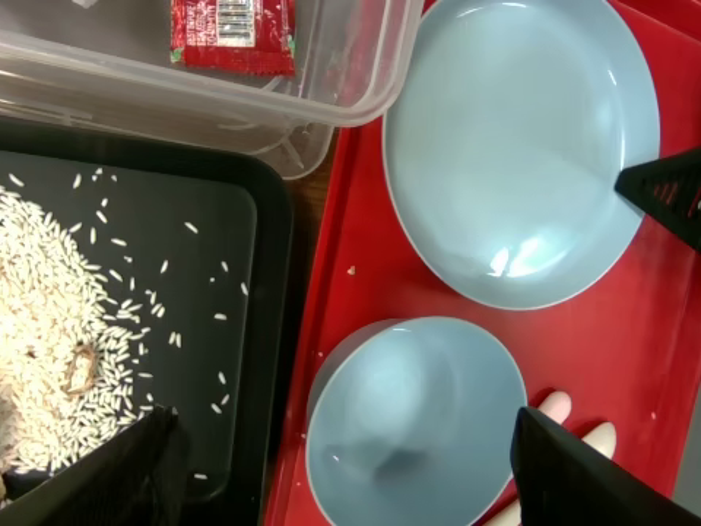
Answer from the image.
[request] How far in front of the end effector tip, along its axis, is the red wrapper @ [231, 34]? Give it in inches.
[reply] 6.5
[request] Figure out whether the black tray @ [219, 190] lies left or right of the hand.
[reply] left
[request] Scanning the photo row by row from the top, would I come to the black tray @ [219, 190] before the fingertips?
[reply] yes
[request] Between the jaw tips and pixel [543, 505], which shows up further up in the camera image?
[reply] the jaw tips
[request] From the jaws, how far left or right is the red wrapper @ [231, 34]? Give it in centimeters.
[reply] 5.4 to the left
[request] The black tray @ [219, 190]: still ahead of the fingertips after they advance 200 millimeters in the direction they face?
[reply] no
